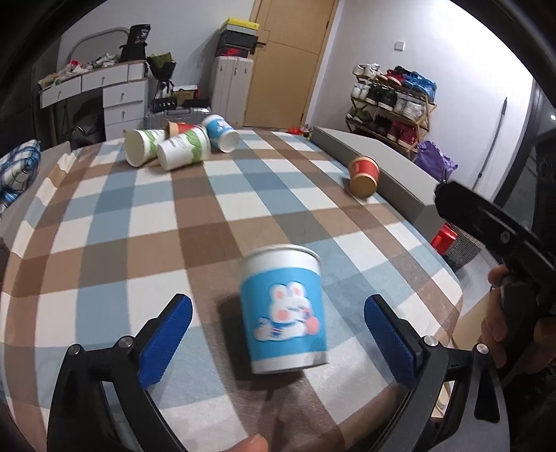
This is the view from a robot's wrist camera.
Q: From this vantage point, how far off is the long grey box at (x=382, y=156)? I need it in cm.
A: approximately 52.7 centimeters
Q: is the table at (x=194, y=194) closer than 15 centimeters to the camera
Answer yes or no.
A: no
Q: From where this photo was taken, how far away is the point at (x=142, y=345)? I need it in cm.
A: approximately 6.3 centimeters
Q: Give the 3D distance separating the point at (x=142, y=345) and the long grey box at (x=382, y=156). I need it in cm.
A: approximately 64.2 centimeters
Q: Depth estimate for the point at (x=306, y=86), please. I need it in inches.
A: approximately 77.2 inches
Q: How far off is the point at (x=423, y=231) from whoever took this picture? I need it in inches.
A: approximately 17.1 inches
